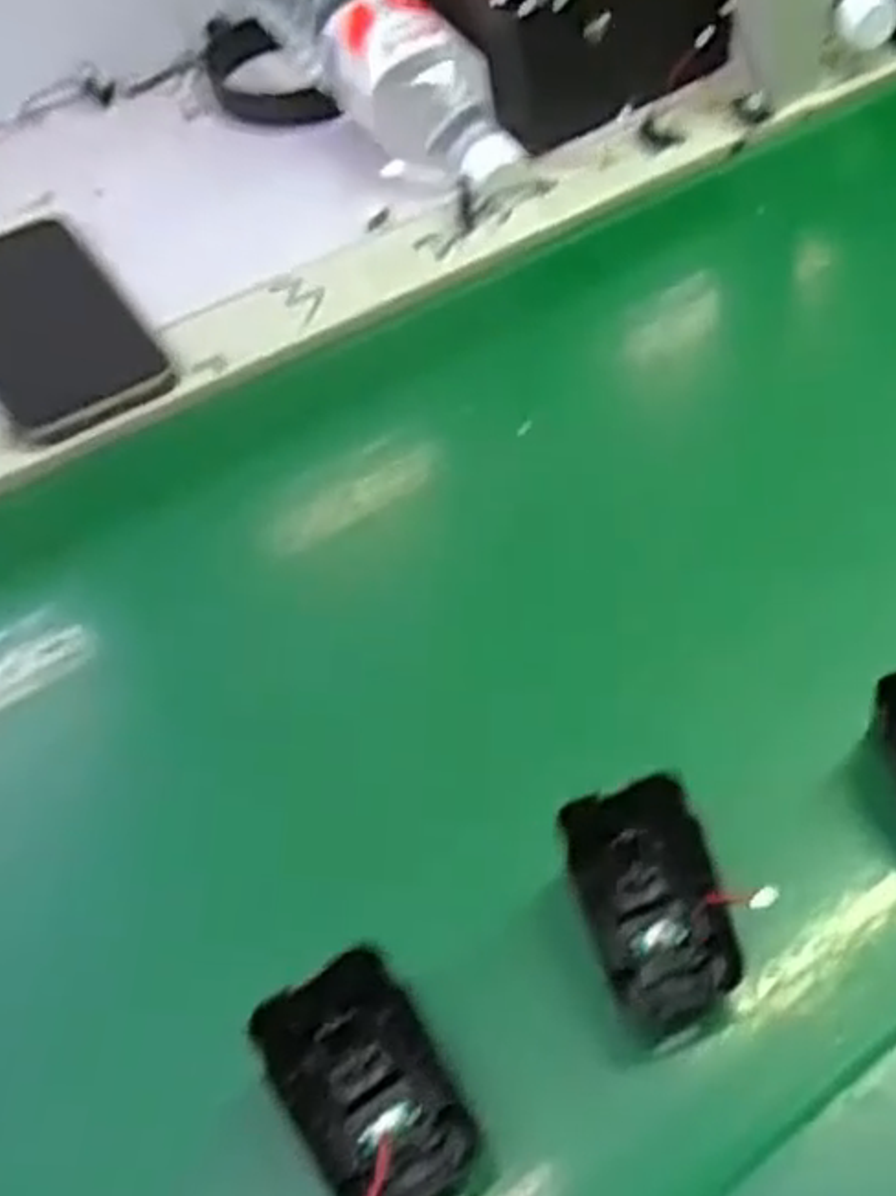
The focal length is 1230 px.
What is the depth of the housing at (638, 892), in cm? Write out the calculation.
Opposite edges: (607, 792), (694, 1029)
True span ≈ 8.0 cm
Span in pixels = √((694 - 607)² + (1029 - 792)²) = 252 px
Distance = focal length × true span / span in pixels = 1230 × 8.0 / 252 = 39.0 cm
